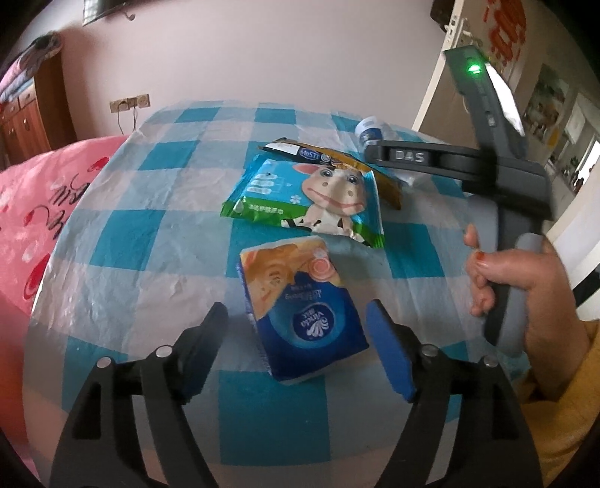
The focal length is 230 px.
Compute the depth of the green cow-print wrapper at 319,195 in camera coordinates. 152 millimetres
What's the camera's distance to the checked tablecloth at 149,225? 150 millimetres
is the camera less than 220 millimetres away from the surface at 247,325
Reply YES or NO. YES
